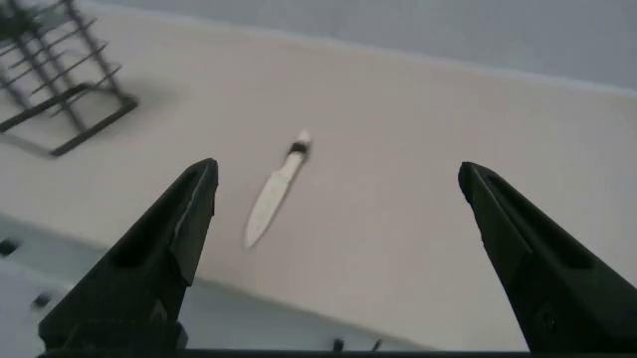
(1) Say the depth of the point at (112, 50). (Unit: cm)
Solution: 66
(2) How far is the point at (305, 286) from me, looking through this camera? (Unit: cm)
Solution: 34
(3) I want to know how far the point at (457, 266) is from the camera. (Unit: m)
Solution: 0.36
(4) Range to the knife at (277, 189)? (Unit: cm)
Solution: 41
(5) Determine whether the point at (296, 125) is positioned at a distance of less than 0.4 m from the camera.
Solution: No.
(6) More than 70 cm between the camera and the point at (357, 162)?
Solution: No.
